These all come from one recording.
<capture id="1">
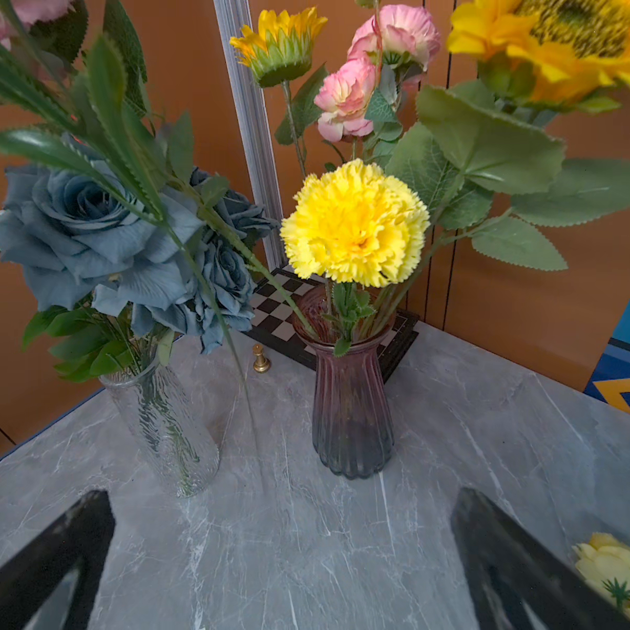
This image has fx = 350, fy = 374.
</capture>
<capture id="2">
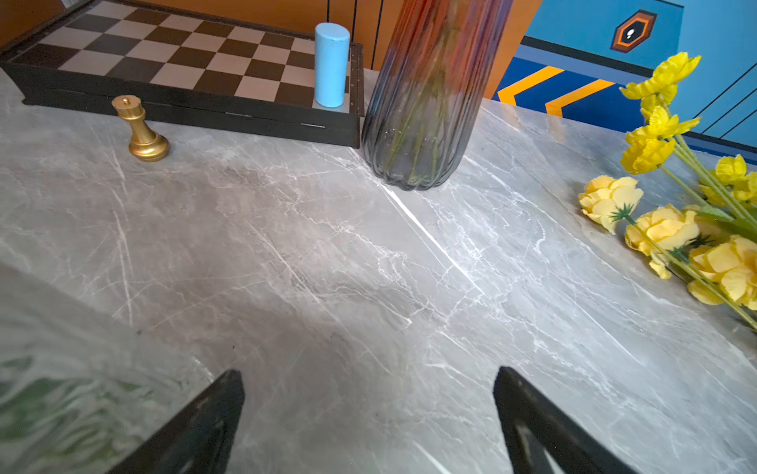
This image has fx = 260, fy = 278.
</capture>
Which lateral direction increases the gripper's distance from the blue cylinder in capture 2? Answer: right
